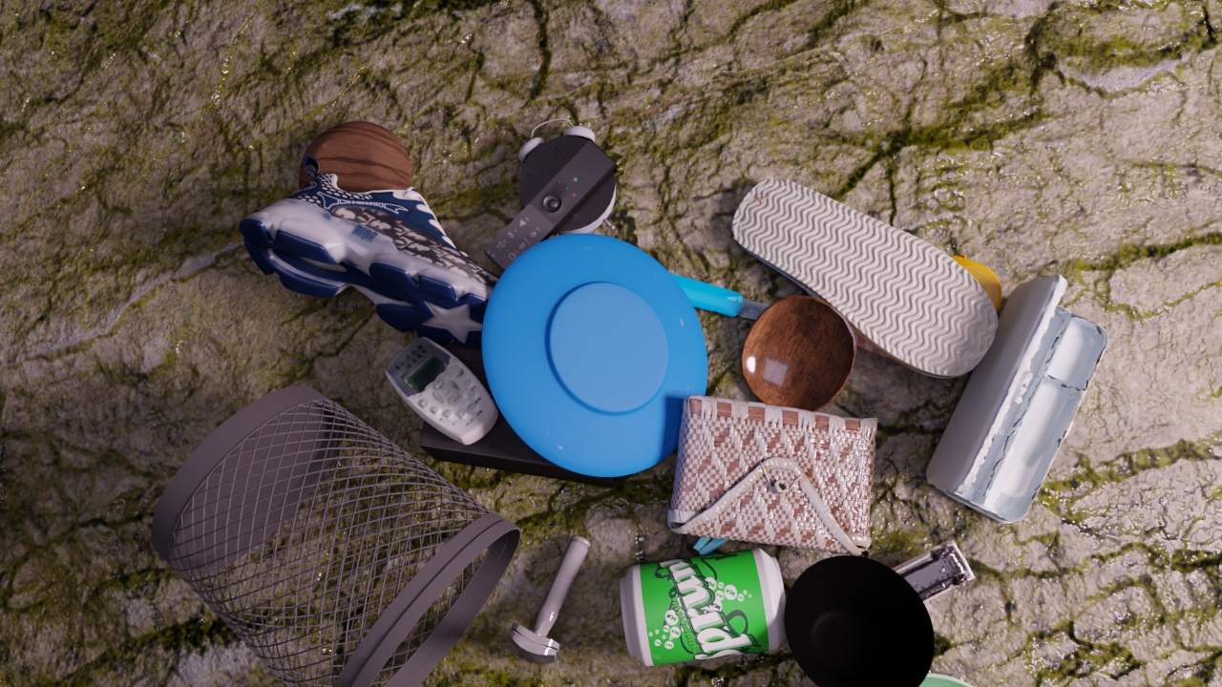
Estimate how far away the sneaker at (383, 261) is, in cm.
81.8
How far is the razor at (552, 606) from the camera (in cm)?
80.5
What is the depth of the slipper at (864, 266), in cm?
82.2
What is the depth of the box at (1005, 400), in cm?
77.3
